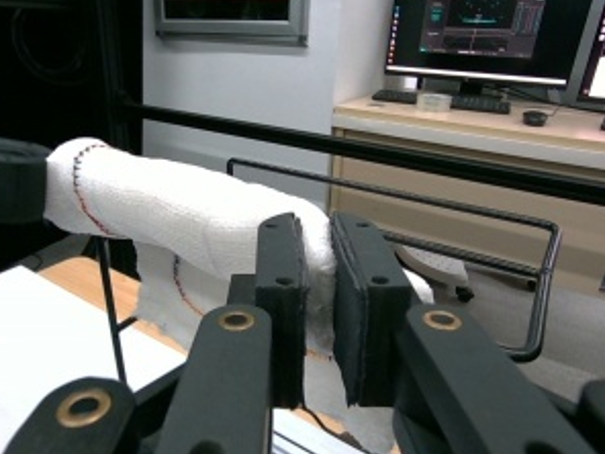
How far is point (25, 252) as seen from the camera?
1.65 m

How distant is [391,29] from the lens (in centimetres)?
165.8

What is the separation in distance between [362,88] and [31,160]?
153.9 centimetres

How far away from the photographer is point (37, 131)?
1.44 metres

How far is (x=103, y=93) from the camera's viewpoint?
145.1cm

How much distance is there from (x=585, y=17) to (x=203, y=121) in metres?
1.19

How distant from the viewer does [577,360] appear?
150.0cm

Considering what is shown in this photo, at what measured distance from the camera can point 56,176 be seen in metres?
0.16

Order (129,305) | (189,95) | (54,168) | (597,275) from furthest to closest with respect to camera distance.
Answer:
(189,95), (597,275), (129,305), (54,168)

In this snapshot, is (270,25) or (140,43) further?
(140,43)

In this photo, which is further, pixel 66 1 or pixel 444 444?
pixel 66 1

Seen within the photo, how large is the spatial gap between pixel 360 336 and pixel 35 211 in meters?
0.14

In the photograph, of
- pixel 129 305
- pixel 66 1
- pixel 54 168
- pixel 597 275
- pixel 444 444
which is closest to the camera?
pixel 444 444

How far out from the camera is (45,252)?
1784 millimetres

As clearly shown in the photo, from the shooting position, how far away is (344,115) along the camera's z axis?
1389mm

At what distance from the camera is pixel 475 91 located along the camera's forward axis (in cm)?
167.6

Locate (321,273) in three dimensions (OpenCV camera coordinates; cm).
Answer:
(0.4, 1.0, 9.3)

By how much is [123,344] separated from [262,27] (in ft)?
3.89

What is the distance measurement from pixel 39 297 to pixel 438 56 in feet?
4.95

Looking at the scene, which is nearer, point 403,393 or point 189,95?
point 403,393

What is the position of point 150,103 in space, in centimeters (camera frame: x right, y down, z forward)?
(-62.2, -50.5, 176.7)

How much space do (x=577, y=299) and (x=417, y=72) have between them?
1105 mm

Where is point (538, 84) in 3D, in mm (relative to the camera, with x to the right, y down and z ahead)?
(770, -465, 1488)
